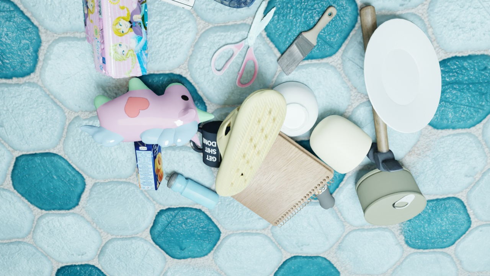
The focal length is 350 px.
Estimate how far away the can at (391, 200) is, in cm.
76.0
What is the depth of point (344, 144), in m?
0.681
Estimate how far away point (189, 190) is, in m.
0.790
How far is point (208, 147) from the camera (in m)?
0.712
